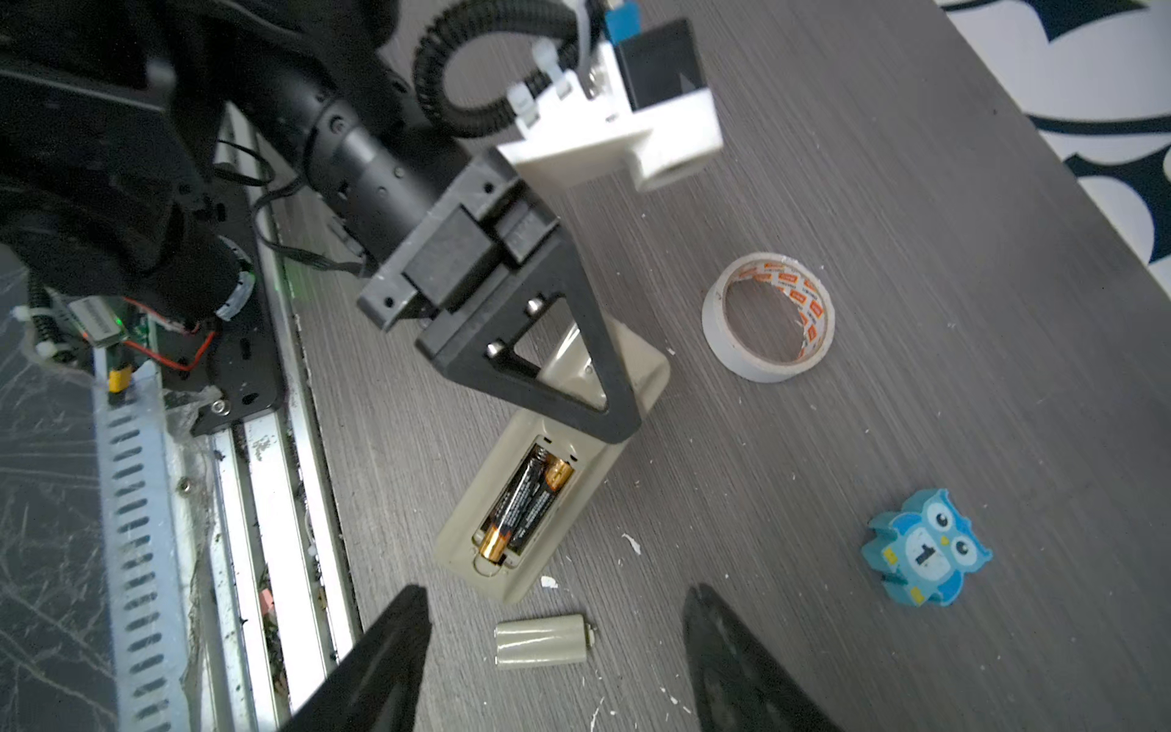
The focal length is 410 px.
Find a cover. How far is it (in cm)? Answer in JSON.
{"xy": [541, 639], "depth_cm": 25.4}
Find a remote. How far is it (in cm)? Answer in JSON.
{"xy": [586, 491], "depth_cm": 18.2}
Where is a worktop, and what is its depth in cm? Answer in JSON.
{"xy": [888, 254], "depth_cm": 35.4}
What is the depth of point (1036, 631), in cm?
27.7
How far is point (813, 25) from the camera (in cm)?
42.8
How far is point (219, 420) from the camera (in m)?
0.274
